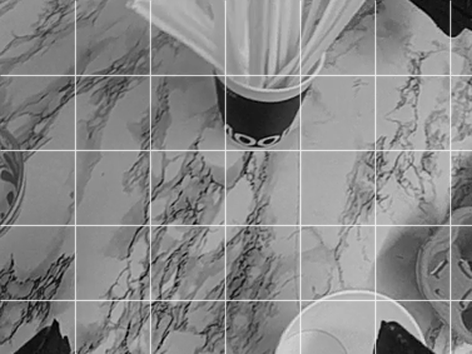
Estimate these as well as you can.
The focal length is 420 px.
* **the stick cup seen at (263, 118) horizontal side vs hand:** right
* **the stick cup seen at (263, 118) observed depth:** 32.5 centimeters
